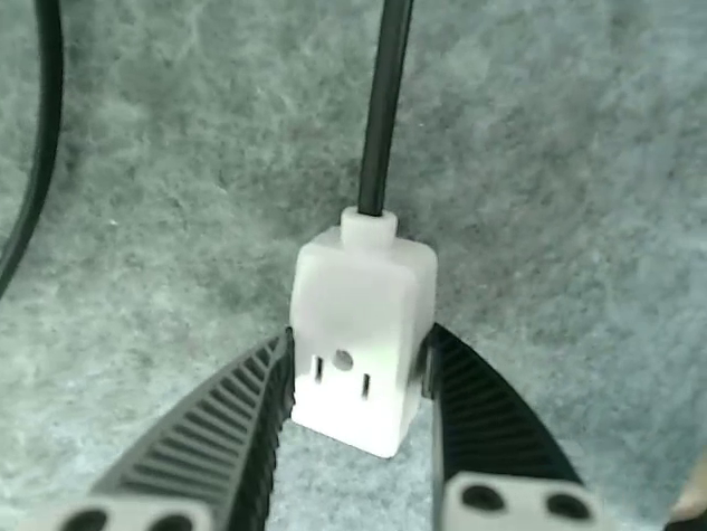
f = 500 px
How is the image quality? The image is somewhat soft and grainy, with the brightest areas looking washed out.
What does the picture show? Two black ribbed gripper fingers are on either side of a white electrical socket block with a black cable, above a mottled grey-green surface.
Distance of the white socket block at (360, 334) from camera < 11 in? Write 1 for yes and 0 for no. 1
